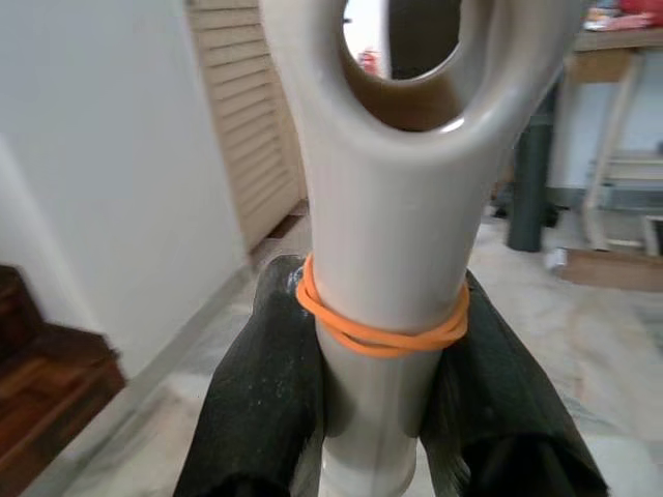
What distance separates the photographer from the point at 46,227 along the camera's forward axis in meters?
0.812

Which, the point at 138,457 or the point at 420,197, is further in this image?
the point at 138,457

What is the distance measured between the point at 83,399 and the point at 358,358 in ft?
3.325

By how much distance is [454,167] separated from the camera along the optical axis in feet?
0.225

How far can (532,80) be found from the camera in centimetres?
6.6

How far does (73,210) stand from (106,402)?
42.3 cm

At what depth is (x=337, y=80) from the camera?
64mm

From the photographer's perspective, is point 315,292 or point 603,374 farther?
point 603,374

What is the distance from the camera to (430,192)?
0.070m

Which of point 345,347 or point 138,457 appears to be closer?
point 345,347

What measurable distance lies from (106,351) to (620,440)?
3.567ft

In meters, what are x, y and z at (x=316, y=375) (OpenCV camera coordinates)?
(-0.003, 0.019, 0.062)

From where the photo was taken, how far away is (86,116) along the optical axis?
0.854 m

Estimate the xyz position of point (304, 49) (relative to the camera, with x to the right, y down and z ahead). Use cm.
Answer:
(-0.4, -2.8, 6.0)

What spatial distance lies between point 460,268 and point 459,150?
0.76 inches

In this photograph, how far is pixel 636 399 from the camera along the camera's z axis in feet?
2.973

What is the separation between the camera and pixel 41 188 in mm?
801

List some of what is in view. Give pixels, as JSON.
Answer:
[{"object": "cream broom handle", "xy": [390, 259]}]
